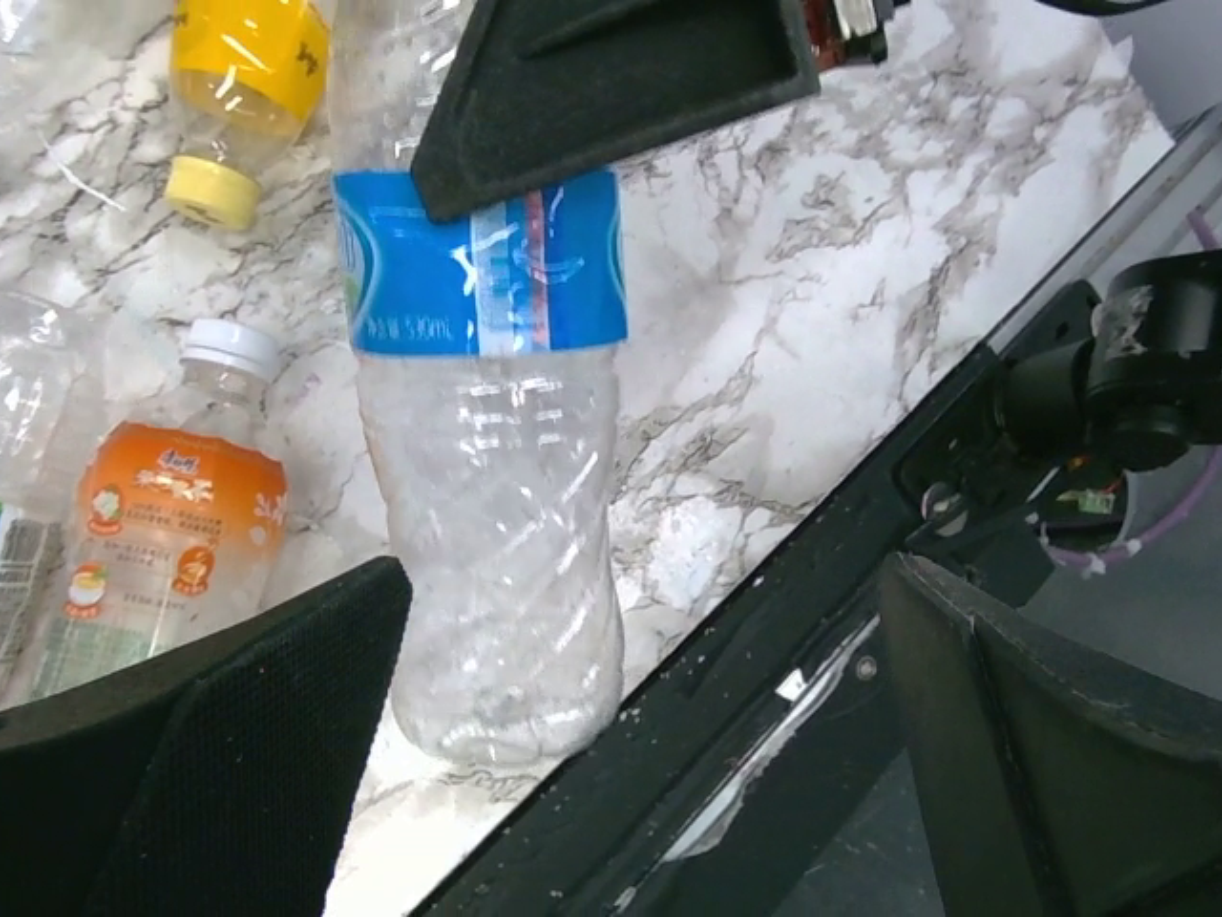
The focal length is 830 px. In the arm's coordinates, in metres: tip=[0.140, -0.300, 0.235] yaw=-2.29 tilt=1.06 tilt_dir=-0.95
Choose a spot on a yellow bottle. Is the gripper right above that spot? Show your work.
Yellow bottle: at (249, 42)
Going straight down, the gripper lands at: (572, 575)
Offset right in the image ≈ -0.091 m
Offset up in the image ≈ 0.195 m
Image right, in the arm's axes = (cos(yaw), sin(yaw)) = (cos(-2.29), sin(-2.29)) = (-0.659, -0.752)
Image up, in the arm's axes = (-sin(yaw), cos(yaw)) = (0.752, -0.659)
Move = offset right × image right + offset up × image up = -0.091 × (-0.659, -0.752) + 0.195 × (0.752, -0.659) = (0.207, -0.060) m
Goal = tip + move = (0.140, -0.300) + (0.207, -0.060) = (0.347, -0.360) m
Length of the move = √(0.207² + (-0.060)²) = 0.216 m
Lined up (within 0.02 m)? 0.216 ≥ 0.02, so no
